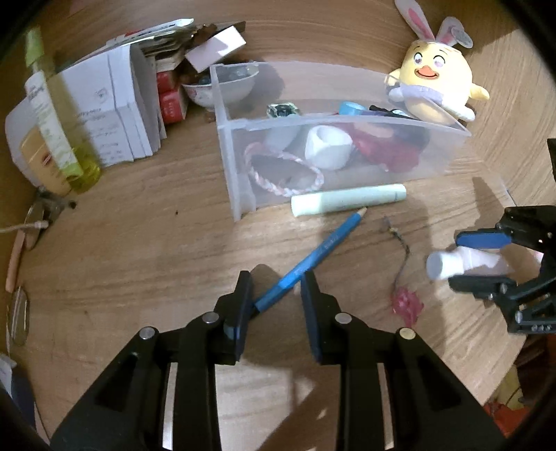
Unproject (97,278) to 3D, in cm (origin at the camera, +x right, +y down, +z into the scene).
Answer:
(-14.2, 4.3, 12.0)

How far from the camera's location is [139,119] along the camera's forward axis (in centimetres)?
15.8

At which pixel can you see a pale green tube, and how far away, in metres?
(348,203), 0.157 metres

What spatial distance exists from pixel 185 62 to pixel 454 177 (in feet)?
1.286

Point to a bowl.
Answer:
(222, 86)

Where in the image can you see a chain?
(405,300)

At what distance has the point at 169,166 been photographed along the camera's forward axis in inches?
7.58

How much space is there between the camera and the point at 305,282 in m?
0.110

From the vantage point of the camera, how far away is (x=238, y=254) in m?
0.142

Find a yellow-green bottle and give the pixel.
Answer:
(56, 132)

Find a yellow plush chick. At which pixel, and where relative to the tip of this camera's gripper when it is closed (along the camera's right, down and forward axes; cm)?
(434,90), offset (25.4, -25.1, 9.2)

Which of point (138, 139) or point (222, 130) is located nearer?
point (222, 130)

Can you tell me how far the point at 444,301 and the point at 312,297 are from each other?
11.9 cm

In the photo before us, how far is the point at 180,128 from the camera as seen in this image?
9.35 inches

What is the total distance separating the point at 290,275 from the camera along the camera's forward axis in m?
0.130

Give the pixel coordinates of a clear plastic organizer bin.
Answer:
[348, 121]

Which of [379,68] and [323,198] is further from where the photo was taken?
[379,68]

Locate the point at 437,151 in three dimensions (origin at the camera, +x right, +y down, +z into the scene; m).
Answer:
(0.161, -0.074, 0.161)

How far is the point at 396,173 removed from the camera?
179mm

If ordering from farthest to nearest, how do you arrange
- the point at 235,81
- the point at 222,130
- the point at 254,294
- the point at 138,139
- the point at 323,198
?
1. the point at 235,81
2. the point at 138,139
3. the point at 323,198
4. the point at 254,294
5. the point at 222,130

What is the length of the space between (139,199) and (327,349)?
189 mm

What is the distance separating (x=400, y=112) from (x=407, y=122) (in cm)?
11.8

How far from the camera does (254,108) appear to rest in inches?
9.47
